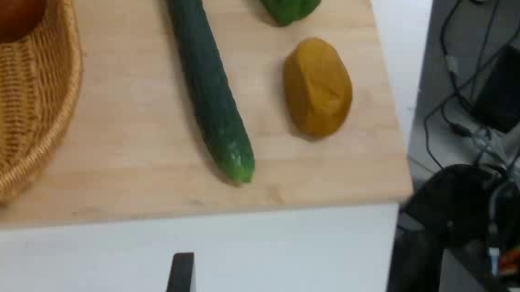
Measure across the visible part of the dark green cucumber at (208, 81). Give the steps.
Physical span ≈ 3.6 cm
Edge pixels: (189, 88), (226, 76)
Span in the image = sqrt((226 - 189)^2 + (88 - 76)^2) = 39 px
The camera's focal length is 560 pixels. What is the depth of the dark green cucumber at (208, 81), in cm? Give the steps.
Distance from the camera = focal length * physical span / span in the image = 560 * 3.6 / 39 = 51.7 cm
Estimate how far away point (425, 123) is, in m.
1.586
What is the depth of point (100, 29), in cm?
56.3
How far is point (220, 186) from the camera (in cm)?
51.8
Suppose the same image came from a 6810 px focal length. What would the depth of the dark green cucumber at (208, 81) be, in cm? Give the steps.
Distance from the camera = focal length * physical span / span in the image = 6810 * 3.6 / 39 = 628.6 cm
